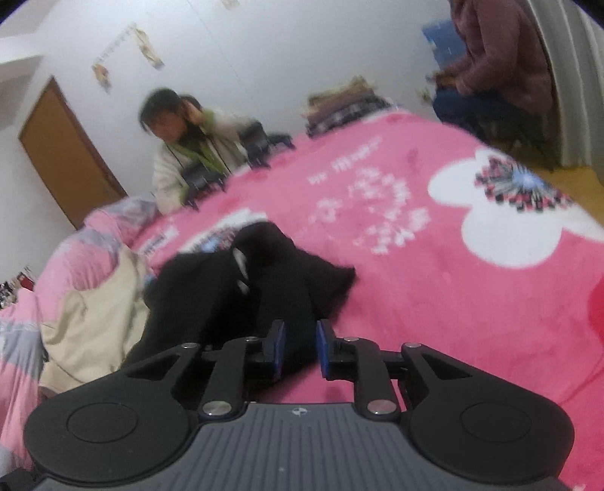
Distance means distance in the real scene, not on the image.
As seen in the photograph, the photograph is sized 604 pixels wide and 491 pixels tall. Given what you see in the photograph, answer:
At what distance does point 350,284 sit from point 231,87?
1.62 metres

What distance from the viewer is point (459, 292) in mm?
188

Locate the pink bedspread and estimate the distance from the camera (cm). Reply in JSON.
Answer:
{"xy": [434, 272], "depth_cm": 21.6}

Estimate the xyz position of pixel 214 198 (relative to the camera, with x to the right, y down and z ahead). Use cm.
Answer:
(-27.1, -19.4, 85.5)

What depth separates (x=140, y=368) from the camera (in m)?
0.07

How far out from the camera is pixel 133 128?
5.044 feet

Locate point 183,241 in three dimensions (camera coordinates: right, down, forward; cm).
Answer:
(-28.9, -4.4, 65.7)

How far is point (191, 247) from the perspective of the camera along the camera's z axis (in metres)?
0.58

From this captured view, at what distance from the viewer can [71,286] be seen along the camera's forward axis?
1.928 feet

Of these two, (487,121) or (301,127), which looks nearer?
(487,121)

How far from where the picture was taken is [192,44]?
4.050 feet

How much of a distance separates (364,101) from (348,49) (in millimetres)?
890

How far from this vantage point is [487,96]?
738mm

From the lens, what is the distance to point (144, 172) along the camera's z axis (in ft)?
5.69

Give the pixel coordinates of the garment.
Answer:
[264, 280]

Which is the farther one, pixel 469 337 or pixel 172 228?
pixel 172 228

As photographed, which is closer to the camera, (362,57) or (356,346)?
(356,346)

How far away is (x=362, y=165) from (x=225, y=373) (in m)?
0.45

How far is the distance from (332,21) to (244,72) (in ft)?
1.95
